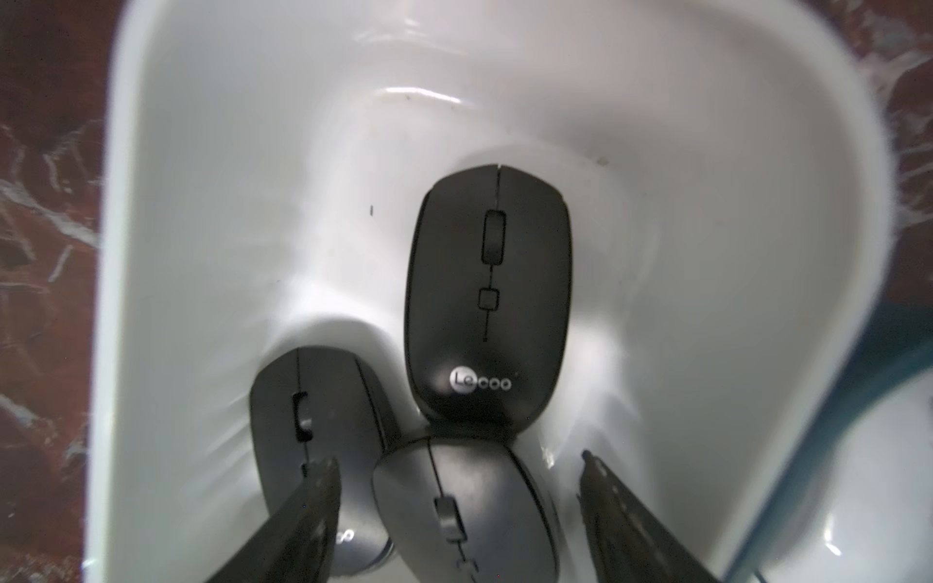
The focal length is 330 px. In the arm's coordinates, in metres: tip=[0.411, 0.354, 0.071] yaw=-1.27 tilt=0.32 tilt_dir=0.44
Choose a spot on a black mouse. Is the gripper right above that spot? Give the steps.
Black mouse: at (464, 510)
Going straight down, the gripper lands at: (462, 457)
Error right in the image ≈ 0.001 m
Error up in the image ≈ -0.016 m
Image right, in the arm's axes = (cos(yaw), sin(yaw)) = (cos(-1.27), sin(-1.27)) = (0.296, -0.955)
Image up, in the arm's axes = (-sin(yaw), cos(yaw)) = (0.955, 0.296)
Move = error right × image right + error up × image up = 0.001 × (0.296, -0.955) + (-0.016) × (0.955, 0.296) = (-0.015, -0.006) m
Goal = tip + move = (0.411, 0.354) + (-0.015, -0.006) = (0.396, 0.348) m
Length of the move = √((-0.015)² + (-0.006)²) = 0.016 m
Lined up (within 0.02 m)? 0.016 < 0.02, so yes
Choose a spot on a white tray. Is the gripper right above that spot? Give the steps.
White tray: at (202, 151)
Going straight down, the gripper lands at: (462, 457)
Error right in the image ≈ -0.071 m
Error up in the image ≈ 0.085 m
Image right, in the arm's axes = (cos(yaw), sin(yaw)) = (cos(-1.27), sin(-1.27)) = (0.296, -0.955)
Image up, in the arm's axes = (-sin(yaw), cos(yaw)) = (0.955, 0.296)
Move = error right × image right + error up × image up = -0.071 × (0.296, -0.955) + 0.085 × (0.955, 0.296) = (0.060, 0.093) m
Goal = tip + move = (0.411, 0.354) + (0.060, 0.093) = (0.471, 0.447) m
Length of the move = √(0.060² + 0.093²) = 0.111 m
Lined up (within 0.02 m)? 0.111 ≥ 0.02, so no
